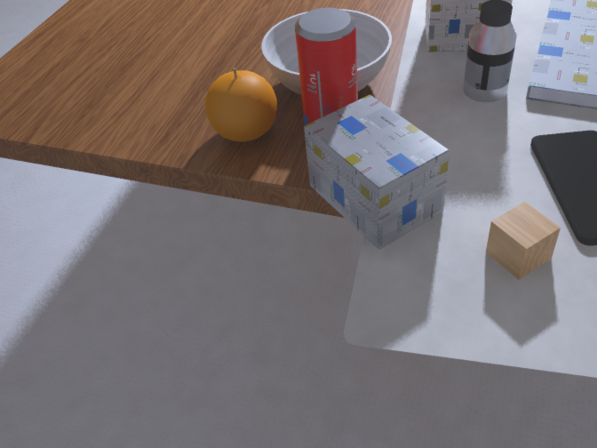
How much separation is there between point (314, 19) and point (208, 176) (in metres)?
0.18

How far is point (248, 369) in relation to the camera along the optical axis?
4.670 ft

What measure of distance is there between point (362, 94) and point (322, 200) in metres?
0.16

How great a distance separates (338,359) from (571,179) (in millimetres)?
938

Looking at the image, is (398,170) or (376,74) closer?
(398,170)

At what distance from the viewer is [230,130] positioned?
0.62 metres

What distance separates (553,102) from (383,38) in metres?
0.19

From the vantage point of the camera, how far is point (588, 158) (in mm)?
577

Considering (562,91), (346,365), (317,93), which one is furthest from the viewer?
(346,365)

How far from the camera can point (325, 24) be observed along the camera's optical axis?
539 millimetres

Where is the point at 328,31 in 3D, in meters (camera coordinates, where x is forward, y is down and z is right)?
(0.531, -0.161, 0.025)

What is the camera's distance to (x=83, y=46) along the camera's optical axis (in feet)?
2.70

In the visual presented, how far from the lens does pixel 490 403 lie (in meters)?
1.31

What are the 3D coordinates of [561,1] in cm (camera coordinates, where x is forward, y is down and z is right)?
(76.5, -27.2, 32.2)

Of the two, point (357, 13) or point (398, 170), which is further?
point (357, 13)

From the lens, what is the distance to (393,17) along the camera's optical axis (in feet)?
2.65

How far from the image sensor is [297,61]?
28.70 inches

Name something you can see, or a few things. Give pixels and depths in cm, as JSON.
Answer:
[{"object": "box", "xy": [377, 169], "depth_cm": 49.8}, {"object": "can", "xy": [326, 61], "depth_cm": 54.4}, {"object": "block", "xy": [521, 240], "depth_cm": 47.8}]
